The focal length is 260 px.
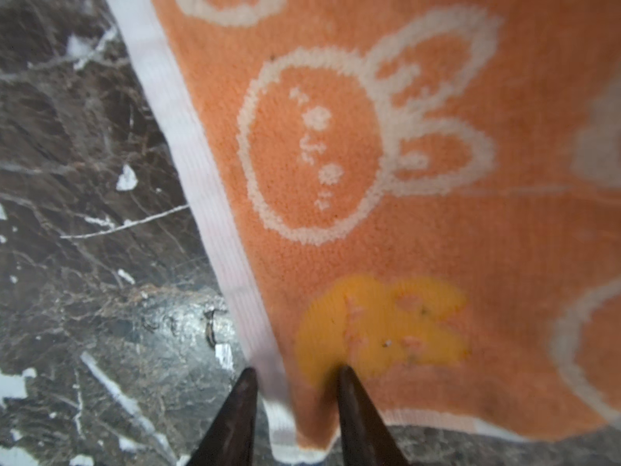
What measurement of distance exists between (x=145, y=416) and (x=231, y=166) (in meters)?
0.103

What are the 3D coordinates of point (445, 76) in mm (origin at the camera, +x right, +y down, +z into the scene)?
(38, -41, 75)

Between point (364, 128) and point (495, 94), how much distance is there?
3.7 cm

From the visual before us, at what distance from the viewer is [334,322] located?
8.9 cm

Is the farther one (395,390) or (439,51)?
(395,390)

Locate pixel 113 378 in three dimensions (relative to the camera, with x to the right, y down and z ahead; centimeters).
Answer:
(-7.9, 5.5, 10.1)

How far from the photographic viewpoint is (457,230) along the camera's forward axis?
83mm

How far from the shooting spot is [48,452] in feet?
0.358

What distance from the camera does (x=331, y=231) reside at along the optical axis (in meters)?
0.083

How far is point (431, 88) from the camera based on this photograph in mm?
76

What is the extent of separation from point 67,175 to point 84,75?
0.031 m

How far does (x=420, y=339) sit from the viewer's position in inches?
3.53

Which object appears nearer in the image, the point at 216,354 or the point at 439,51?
the point at 439,51

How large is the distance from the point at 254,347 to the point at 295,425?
3.1cm

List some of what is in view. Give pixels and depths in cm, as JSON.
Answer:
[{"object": "table", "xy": [47, 120], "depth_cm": 8.2}, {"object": "orange towel", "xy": [410, 249], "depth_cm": 8.4}]

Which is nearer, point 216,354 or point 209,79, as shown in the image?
point 209,79

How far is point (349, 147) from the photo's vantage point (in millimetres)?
78

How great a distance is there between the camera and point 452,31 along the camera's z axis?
0.073 m
